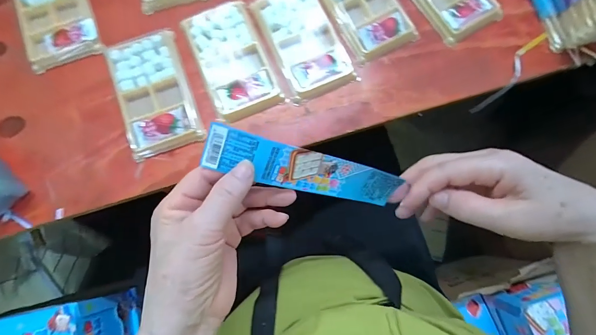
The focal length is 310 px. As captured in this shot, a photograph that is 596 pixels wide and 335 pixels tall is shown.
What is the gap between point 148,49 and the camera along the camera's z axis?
13.87 inches

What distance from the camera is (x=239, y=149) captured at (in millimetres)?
231

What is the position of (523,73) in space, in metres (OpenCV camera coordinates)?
(0.259, -0.108, 0.357)

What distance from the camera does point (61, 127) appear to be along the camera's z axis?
13.45 inches

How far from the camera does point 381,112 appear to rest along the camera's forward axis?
353mm

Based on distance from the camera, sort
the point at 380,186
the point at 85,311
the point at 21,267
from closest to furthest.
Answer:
the point at 380,186 < the point at 85,311 < the point at 21,267

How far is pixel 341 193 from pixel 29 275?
100.2 centimetres

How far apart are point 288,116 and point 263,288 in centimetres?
19.3

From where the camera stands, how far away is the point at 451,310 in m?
0.358

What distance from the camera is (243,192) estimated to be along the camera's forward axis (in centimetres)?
22.4

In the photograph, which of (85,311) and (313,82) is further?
(85,311)

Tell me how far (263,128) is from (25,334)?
43.7 centimetres

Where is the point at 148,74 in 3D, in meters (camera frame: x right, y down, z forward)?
(-0.166, -0.103, 0.346)

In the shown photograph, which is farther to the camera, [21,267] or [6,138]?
[21,267]

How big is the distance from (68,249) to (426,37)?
3.244ft

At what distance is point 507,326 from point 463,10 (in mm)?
619

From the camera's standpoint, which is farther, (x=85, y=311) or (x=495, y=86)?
(x=85, y=311)

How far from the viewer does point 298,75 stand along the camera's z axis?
34.4 centimetres

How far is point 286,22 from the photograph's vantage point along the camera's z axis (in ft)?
1.197

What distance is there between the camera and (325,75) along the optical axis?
1.140 feet

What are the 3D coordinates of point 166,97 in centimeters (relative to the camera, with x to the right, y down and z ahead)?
(-14.5, -7.7, 34.1)

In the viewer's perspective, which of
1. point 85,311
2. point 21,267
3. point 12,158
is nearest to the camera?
point 12,158

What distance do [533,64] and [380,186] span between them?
25.8cm
